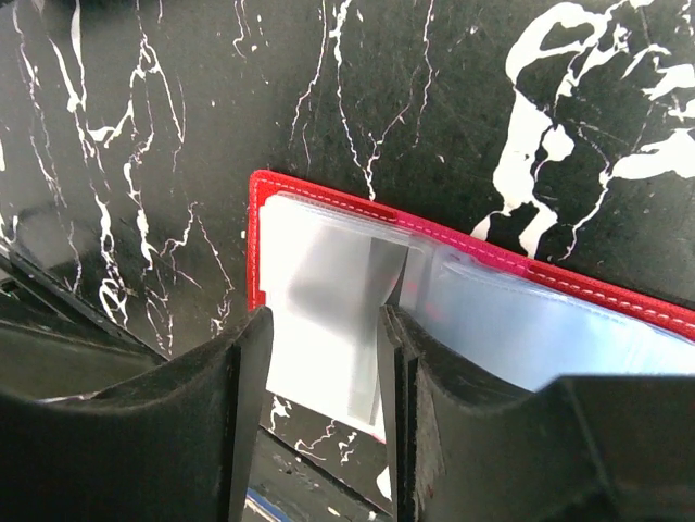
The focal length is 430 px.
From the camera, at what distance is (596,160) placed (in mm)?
105

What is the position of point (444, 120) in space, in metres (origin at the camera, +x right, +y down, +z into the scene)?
(0.027, -0.041, 0.120)

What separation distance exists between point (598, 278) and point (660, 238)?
0.02 m

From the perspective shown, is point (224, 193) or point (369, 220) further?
point (224, 193)

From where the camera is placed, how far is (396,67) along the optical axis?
4.78 inches

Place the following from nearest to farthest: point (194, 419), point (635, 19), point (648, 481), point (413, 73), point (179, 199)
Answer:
point (648, 481) → point (194, 419) → point (635, 19) → point (413, 73) → point (179, 199)

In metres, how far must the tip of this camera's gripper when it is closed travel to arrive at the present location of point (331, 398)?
0.06

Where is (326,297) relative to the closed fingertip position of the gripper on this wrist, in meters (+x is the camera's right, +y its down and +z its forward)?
(0.000, -0.005, 0.013)

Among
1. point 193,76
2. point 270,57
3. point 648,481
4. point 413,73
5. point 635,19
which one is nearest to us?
point 648,481

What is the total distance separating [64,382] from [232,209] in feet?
0.28

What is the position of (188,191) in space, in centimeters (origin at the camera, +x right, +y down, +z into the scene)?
(-7.1, -3.2, 18.9)

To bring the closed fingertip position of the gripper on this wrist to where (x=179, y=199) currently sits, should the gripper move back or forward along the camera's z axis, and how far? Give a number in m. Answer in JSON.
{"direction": "forward", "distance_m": 0.045}

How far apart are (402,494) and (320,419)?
0.344 ft

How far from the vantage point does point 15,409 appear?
0.04 meters

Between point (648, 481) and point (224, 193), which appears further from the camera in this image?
point (224, 193)

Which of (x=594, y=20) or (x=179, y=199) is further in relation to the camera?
(x=179, y=199)

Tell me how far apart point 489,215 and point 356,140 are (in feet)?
0.16

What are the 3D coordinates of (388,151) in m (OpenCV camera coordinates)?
(0.012, -0.035, 0.133)

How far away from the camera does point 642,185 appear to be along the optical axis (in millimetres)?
102

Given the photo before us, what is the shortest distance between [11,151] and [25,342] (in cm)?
19.0

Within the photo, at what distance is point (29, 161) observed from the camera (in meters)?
0.25

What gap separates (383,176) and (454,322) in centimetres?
5.2

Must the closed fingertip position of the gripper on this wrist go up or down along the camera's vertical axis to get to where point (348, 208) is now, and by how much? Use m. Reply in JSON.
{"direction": "up", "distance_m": 0.036}

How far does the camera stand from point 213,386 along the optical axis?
81mm

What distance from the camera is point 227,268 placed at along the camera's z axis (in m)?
0.20

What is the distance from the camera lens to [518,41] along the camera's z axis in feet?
0.34

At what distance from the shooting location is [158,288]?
235mm
